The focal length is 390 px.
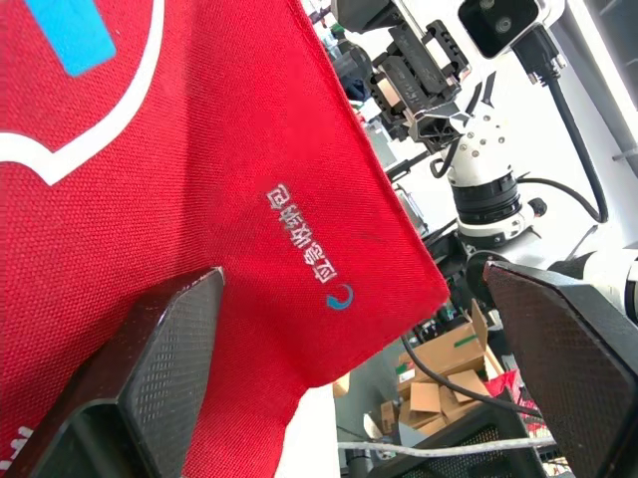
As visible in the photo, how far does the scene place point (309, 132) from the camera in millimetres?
106

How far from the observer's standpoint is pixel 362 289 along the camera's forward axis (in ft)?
0.371

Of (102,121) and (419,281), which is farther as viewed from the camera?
(419,281)

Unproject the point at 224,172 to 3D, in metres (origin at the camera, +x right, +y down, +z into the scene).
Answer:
(-0.026, -0.019, 0.104)

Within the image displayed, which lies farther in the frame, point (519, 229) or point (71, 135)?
point (519, 229)

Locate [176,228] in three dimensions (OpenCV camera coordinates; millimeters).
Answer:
(-36, -4, 97)

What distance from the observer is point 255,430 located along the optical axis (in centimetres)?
11.3

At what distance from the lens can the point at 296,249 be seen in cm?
11.1

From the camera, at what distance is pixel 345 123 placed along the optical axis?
0.105 meters

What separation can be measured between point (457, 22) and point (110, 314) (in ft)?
0.751

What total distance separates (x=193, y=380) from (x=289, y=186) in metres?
0.055

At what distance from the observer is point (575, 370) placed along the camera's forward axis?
6.7 cm

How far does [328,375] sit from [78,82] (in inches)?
3.88

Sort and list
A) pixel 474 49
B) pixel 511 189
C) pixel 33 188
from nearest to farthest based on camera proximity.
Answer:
1. pixel 33 188
2. pixel 474 49
3. pixel 511 189

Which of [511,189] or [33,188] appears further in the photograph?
[511,189]

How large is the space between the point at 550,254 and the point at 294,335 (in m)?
0.281

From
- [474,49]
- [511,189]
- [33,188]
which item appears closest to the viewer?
[33,188]

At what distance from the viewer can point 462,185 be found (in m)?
0.309

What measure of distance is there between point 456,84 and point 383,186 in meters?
0.152

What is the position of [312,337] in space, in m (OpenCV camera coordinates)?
(-0.003, 0.027, 0.116)

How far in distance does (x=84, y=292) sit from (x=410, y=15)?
8.85 inches

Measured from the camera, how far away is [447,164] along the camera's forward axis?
304 millimetres

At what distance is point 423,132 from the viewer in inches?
7.76
